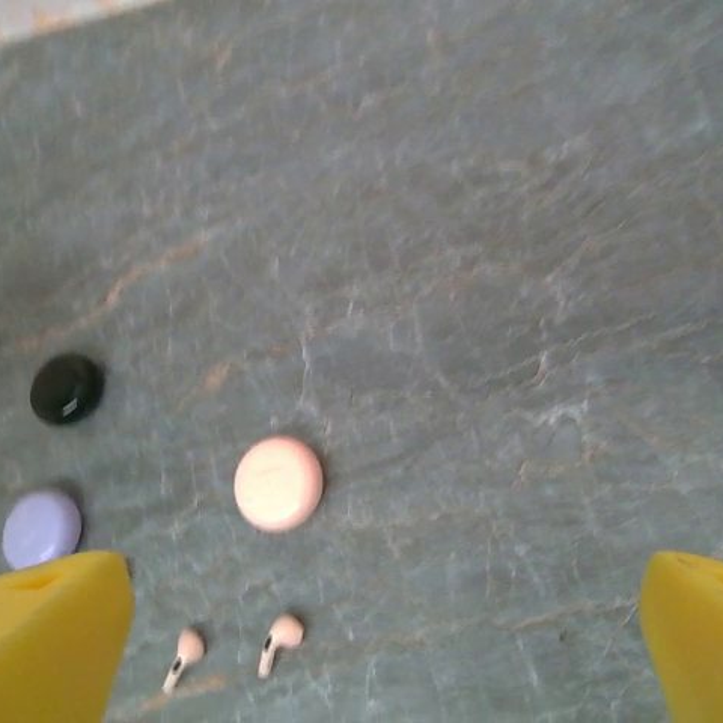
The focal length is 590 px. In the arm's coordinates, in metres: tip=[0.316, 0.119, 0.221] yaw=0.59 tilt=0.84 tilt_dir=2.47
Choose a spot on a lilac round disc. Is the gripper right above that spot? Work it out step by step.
Lilac round disc: at (42, 526)
Going straight down, the gripper lands at: (523, 568)
Error right in the image ~ -0.276 m
Error up in the image ~ 0.023 m
Image right, in the arm's axes = (cos(yaw), sin(yaw)) = (cos(0.59), sin(0.59)) = (0.831, 0.556)
Image up, in the arm's axes = (-sin(yaw), cos(yaw)) = (-0.556, 0.831)
Move = error right * image right + error up * image up = -0.276 * (0.831, 0.556) + 0.023 * (-0.556, 0.831) = (-0.242, -0.134) m
Goal = tip + move = (0.316, 0.119) + (-0.242, -0.134) = (0.074, -0.015) m
Distance to move = sqrt((-0.242)**2 + (-0.134)**2) = 0.277 m
Lined up (within 0.02 m)? 0.277 >= 0.02, so no
